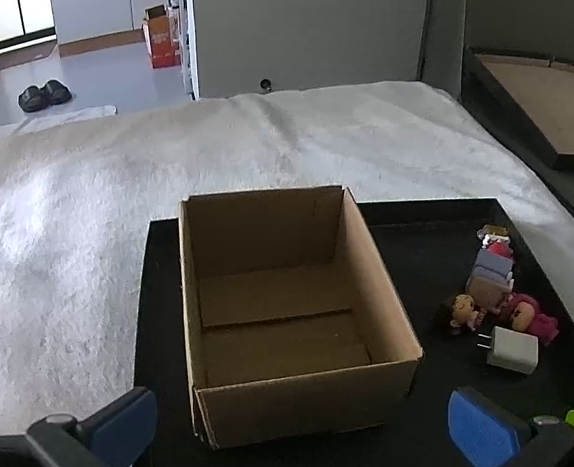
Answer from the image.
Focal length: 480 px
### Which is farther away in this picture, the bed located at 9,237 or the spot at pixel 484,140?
spot at pixel 484,140

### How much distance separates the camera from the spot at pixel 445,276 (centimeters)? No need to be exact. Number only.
45

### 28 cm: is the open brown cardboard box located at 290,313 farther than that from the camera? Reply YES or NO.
YES

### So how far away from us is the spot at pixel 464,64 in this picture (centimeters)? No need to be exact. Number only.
86

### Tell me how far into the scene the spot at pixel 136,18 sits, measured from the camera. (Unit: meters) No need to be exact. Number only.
2.38

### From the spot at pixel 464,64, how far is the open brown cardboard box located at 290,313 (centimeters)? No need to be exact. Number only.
70

